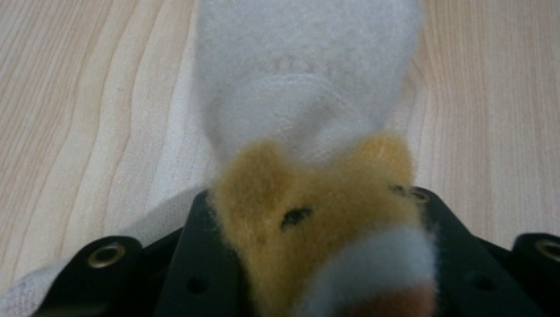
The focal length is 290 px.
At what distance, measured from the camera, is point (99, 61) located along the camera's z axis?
133 mm

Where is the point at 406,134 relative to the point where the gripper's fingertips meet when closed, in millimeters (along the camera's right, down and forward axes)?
(41, -12, 5)

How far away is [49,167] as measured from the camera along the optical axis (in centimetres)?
11.8

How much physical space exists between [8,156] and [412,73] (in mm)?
177

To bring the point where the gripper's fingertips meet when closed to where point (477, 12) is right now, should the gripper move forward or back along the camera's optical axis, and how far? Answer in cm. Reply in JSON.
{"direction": "forward", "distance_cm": 2.1}

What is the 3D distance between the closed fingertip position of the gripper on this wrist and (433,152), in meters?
0.05

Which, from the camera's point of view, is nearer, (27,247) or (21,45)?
(27,247)

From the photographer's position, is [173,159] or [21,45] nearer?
[173,159]

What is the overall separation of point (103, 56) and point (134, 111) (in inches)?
1.38

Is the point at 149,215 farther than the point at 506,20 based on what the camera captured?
No

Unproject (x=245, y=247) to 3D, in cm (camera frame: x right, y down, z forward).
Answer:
(-0.8, 2.1, 6.6)

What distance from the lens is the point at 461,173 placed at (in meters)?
0.11

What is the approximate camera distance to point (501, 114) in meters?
0.12

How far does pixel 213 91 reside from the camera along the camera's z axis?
11.2 cm

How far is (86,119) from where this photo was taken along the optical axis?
0.408 feet

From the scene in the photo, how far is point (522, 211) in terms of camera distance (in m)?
0.11

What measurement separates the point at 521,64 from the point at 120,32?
0.604 feet

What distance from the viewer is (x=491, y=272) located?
0.06 m

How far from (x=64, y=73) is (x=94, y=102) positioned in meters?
0.02

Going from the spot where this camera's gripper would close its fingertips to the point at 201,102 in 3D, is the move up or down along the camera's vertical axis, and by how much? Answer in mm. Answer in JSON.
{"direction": "up", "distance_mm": 26}

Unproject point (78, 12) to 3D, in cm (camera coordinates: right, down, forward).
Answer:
(-10.1, -7.3, 14.2)

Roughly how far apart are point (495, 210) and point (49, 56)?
0.671 feet

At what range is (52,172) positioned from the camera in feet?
0.39

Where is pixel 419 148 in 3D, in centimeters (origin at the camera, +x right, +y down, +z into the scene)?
(5.6, -0.4, 11.5)

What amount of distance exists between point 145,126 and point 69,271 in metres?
0.07
